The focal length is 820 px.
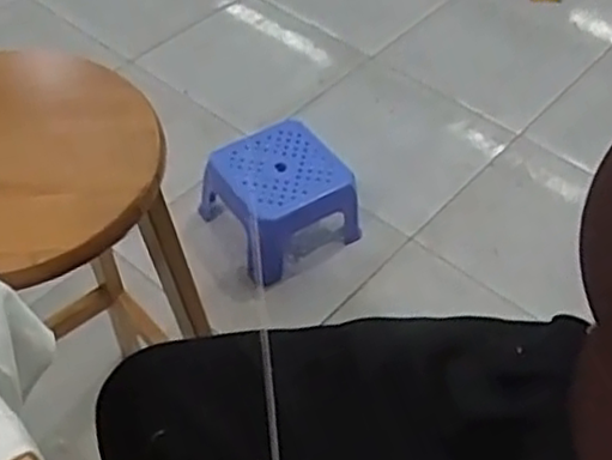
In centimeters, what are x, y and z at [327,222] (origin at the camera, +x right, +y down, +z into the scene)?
(4.0, -1.5, 152.2)

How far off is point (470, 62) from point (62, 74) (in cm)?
136.8

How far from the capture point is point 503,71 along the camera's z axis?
193.1 centimetres

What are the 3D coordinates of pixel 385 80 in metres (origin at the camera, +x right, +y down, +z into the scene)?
(0.180, -0.340, 1.870)

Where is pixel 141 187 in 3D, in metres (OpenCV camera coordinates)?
(-0.136, -0.035, 0.677)

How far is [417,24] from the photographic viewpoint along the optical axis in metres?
1.973

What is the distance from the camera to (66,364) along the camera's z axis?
1265 mm

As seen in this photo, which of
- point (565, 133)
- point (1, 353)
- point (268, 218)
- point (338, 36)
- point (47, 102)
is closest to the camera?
point (1, 353)

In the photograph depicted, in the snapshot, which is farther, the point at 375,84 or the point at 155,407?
the point at 375,84

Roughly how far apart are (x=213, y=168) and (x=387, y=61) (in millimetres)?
619

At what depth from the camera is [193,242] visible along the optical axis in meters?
1.505

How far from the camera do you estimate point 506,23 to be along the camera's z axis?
2.041 metres

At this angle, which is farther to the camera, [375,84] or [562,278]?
[375,84]

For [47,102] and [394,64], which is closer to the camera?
[47,102]

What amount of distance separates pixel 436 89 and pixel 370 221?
474 millimetres

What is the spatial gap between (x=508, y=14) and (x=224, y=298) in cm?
110.5

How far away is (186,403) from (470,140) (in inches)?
49.22

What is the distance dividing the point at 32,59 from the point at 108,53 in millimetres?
1101

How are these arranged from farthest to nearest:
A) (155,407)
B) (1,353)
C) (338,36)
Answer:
(338,36) > (155,407) > (1,353)

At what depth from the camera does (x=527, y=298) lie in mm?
1505

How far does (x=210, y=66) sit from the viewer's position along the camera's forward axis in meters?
1.899

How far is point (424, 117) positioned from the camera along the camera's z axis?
73.71 inches

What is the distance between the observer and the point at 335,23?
2104 mm
